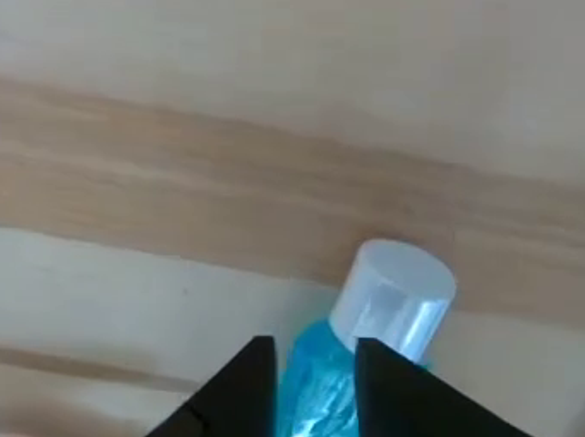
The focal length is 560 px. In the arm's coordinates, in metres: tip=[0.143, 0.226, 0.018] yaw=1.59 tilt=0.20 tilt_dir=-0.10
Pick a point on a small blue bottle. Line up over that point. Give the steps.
Small blue bottle: at (397, 293)
Where the gripper would land: (307, 273)
Error right in the image ≈ 0.019 m
Error up in the image ≈ 0.003 m
Image right, in the arm's axes = (cos(yaw), sin(yaw)) = (cos(1.59), sin(1.59)) = (-0.019, 1.000)
Image up, in the arm's axes = (-sin(yaw), cos(yaw)) = (-1.000, -0.019)
Move = error right · image right + error up · image up = 0.019 · (-0.019, 1.000) + 0.003 · (-1.000, -0.019) = (-0.003, 0.019) m
Target = tip + move = (0.143, 0.226) + (-0.003, 0.019) = (0.140, 0.245) m
Distance to move = √((-0.003)² + 0.019²) = 0.019 m
Lined up already (within 0.02 m)? 0.019 < 0.02, so yes
